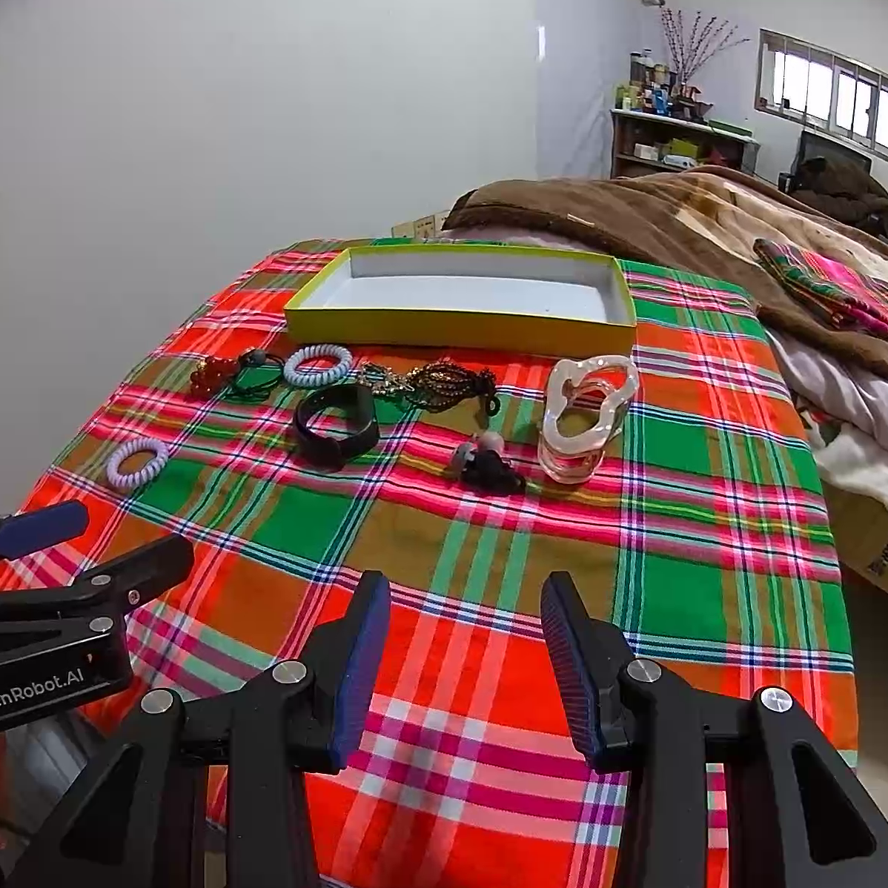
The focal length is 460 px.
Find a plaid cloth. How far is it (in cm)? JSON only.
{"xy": [467, 810], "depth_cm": 13.5}
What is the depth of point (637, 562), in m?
0.21
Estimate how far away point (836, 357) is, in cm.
42.3
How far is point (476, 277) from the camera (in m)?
0.43
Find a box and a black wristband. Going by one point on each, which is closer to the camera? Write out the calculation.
Box: pixel (418, 295), depth ≈ 41.1 cm
Black wristband: pixel (327, 452), depth ≈ 26.0 cm
Depths: 26.0 < 41.1
Answer: black wristband
